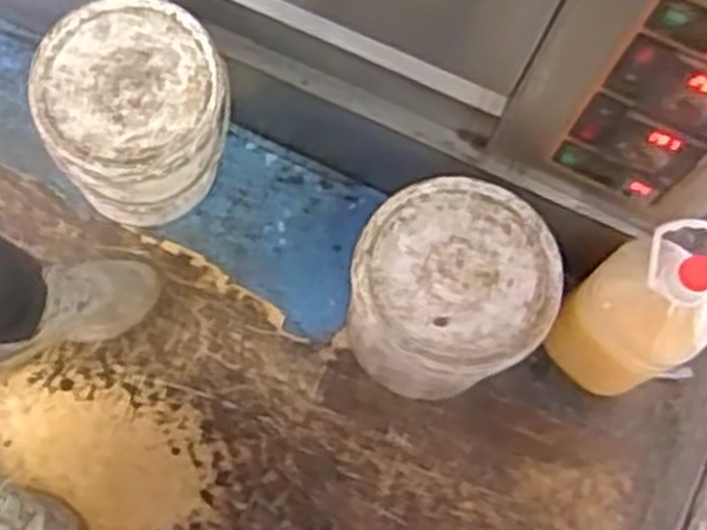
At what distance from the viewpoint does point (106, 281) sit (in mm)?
1247

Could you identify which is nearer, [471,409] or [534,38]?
[534,38]

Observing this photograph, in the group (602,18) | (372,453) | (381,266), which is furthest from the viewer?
(372,453)

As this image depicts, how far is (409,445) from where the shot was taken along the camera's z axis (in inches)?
50.26

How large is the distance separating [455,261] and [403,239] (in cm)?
6.6

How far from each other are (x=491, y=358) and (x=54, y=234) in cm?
63.4

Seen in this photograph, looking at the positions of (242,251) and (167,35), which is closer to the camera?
(167,35)

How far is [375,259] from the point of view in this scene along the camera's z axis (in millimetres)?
1131

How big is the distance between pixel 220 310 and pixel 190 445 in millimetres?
192

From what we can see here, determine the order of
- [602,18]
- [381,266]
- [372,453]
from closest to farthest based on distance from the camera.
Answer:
[602,18] → [381,266] → [372,453]

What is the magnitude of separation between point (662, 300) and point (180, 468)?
63.0 centimetres

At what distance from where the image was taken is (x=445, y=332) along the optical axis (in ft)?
3.661

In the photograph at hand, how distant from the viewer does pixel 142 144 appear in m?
1.145

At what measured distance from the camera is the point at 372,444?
127.3 centimetres

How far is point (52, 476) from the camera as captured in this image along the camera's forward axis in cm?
120.3

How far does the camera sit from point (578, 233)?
48.74 inches

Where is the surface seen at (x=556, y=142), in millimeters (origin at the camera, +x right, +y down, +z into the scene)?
(233, -141, 1148)

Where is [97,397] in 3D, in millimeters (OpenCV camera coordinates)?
(-348, 180, 1250)

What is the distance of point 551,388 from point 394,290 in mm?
330

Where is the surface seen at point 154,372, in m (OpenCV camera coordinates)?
(-0.273, 0.148, 1.271)

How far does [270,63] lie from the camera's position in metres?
1.238

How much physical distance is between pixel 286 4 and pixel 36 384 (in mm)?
594

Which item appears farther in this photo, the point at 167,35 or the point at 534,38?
the point at 167,35
